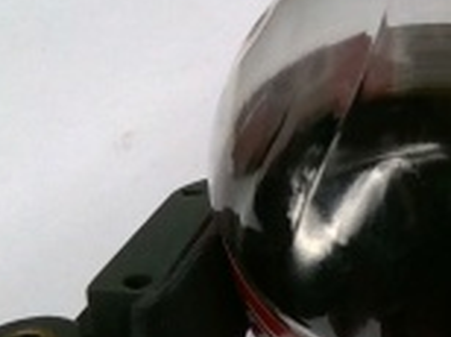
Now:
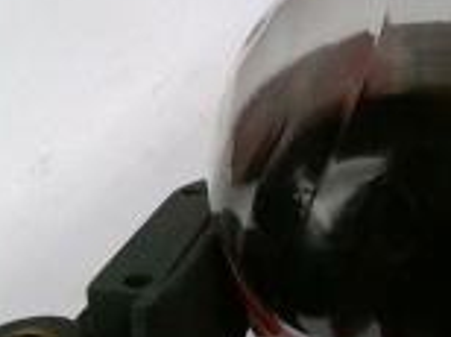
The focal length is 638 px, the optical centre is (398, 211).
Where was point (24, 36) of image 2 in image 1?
[110, 16]
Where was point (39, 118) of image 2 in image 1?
[121, 100]
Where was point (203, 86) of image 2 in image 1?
hidden
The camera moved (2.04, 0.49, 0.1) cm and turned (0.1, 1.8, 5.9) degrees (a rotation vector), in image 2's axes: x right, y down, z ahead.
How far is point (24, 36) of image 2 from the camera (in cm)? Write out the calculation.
Match in image 1: (110, 16)
Lens distortion: small
With the camera's turn undone = (110, 16) rotated by (-0.1, -1.8, -5.9) degrees = (67, 46)
Disparity in x = 67 − 24 = 43 px
Pixels from centre = 67 − 398 = -331 px
Depth = (focal length × move right − pixels from centre × move ahead) ÷ disparity = (638 × 2.04 − (-331) × 0.1) ÷ 43 = (1301.52 − (-33.1)) ÷ 43 = 1334.62 ÷ 43 = 31.0 cm
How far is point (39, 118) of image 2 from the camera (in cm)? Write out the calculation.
Match in image 1: (121, 100)
Lens distortion: small
With the camera's turn undone = (121, 100) rotated by (-0.1, -1.8, -5.9) degrees = (87, 130)
Disparity in x = 87 − 39 = 48 px
Pixels from centre = 87 − 398 = -311 px
Depth = (focal length × move right − pixels from centre × move ahead) ÷ disparity = (638 × 2.04 − (-311) × 0.1) ÷ 48 = (1301.52 − (-31.1)) ÷ 48 = 1332.62 ÷ 48 = 27.8 cm
